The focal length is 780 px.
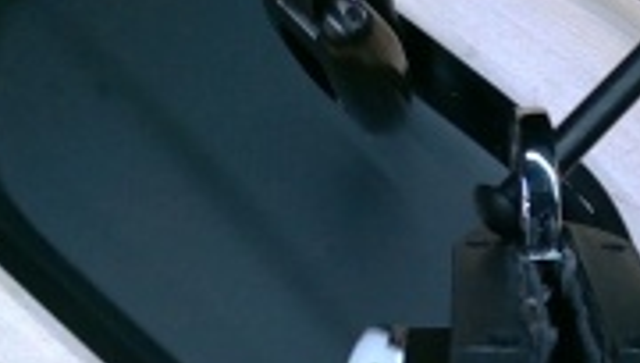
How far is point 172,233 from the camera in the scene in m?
0.303

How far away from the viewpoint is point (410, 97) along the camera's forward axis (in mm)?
295

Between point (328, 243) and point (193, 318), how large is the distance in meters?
0.056

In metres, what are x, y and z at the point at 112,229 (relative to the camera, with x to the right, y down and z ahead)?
(-0.075, 0.019, 0.309)

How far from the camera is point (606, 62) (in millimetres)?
288

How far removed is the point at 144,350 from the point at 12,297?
5.6 cm

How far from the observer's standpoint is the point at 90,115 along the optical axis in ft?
1.059

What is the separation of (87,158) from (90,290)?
2.00 inches

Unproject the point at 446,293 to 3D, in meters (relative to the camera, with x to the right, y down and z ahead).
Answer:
(0.046, 0.040, 0.275)

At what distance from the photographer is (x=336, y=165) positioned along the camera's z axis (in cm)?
29.6

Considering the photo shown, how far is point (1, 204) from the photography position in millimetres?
320

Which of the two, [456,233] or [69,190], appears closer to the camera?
[456,233]

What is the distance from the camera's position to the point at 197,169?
0.308 m

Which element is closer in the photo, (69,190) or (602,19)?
(602,19)

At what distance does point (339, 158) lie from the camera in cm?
29.6

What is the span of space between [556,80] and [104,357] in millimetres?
196

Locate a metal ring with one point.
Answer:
[535, 193]
